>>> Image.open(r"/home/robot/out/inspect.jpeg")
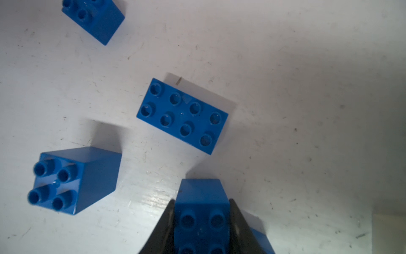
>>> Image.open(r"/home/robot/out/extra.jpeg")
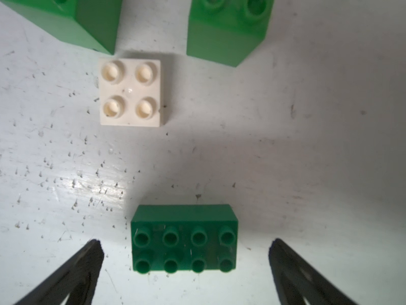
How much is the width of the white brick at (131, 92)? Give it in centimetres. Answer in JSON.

{"answer_cm": 3.2}

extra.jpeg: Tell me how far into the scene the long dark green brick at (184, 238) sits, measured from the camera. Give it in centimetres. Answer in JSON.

{"answer_cm": 10.0}

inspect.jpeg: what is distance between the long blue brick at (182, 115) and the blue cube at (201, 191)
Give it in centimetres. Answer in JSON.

{"answer_cm": 5.1}

